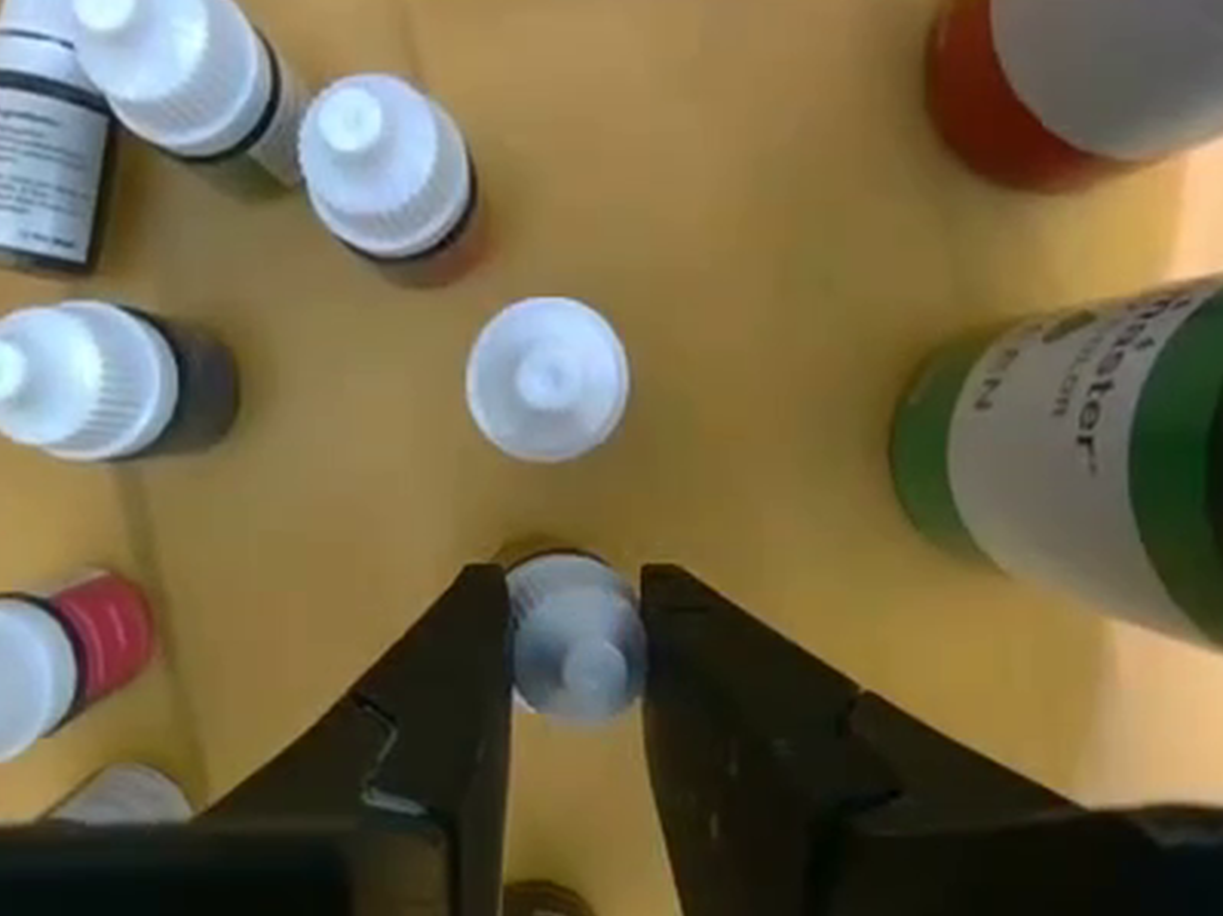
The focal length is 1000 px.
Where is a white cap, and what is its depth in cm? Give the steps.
Position in the image: (547, 359)
Opposite edges: (547, 298), (547, 461)
Apparent size = 461 − 298 = 163 px
True size ≈ 1.6 cm
Distance from the camera = focal length × true size ÷ apparent size = 1000 × 1.6 ÷ 163 = 9.8 cm
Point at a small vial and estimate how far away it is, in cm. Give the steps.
Position in the image: (191, 75)
Opposite edges: (136, 133), (246, 22)
Apparent size = √((246 − 136)² + (133 − 22)²) = 156 px
True size ≈ 1.7 cm
Distance from the camera = focal length × true size ÷ apparent size = 1000 × 1.7 ÷ 156 = 10.9 cm
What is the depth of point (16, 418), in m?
0.100
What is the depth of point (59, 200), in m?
0.126
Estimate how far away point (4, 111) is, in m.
0.123
